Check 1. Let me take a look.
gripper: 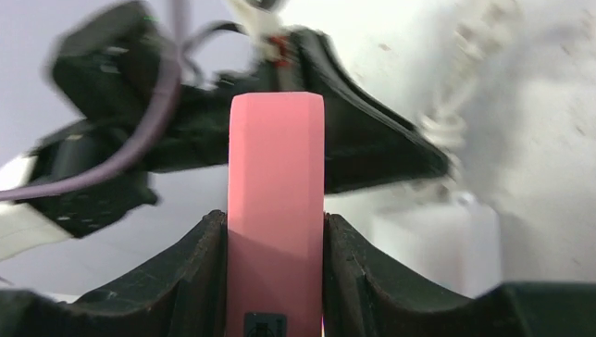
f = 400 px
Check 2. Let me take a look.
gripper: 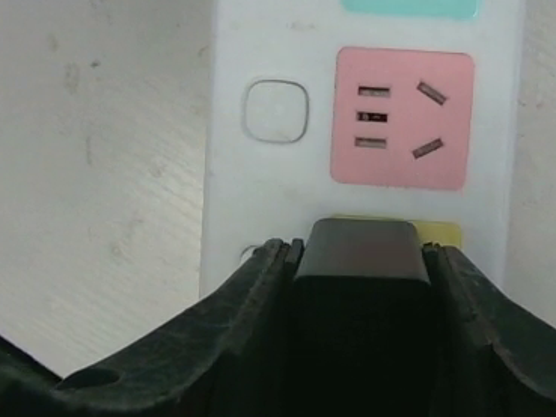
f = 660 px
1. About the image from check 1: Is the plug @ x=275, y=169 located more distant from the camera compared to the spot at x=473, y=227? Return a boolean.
false
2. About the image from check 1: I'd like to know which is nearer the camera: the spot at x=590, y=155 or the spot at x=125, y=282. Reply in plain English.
Between the spot at x=590, y=155 and the spot at x=125, y=282, the one that comes first in depth is the spot at x=125, y=282.
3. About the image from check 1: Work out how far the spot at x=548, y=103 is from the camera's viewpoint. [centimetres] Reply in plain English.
The z-distance from the camera to the spot at x=548, y=103 is 23.1 centimeters.
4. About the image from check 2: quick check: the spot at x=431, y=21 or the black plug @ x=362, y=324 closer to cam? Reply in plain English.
Between the spot at x=431, y=21 and the black plug @ x=362, y=324, the one more in the foreground is the black plug @ x=362, y=324.
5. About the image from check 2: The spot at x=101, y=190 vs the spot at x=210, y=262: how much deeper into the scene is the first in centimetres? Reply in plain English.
The extra depth of the spot at x=101, y=190 over the spot at x=210, y=262 is 10.3 centimeters.
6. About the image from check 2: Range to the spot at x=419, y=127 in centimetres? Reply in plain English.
The spot at x=419, y=127 has a depth from the camera of 15.9 centimeters.
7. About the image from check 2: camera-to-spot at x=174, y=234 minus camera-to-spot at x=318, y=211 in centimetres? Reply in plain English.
The front-to-back separation from the spot at x=318, y=211 back to the spot at x=174, y=234 is 10.5 centimeters.
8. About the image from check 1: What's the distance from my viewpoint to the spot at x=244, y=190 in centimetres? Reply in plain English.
The spot at x=244, y=190 sits 12.1 centimeters from the camera.
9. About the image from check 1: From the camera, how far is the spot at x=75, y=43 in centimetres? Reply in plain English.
Along the camera's viewing axis, the spot at x=75, y=43 is 22.5 centimeters out.
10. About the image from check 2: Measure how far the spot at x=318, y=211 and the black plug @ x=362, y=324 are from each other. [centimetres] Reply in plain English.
The black plug @ x=362, y=324 lies at a distance from the spot at x=318, y=211 of about 5.2 centimeters.
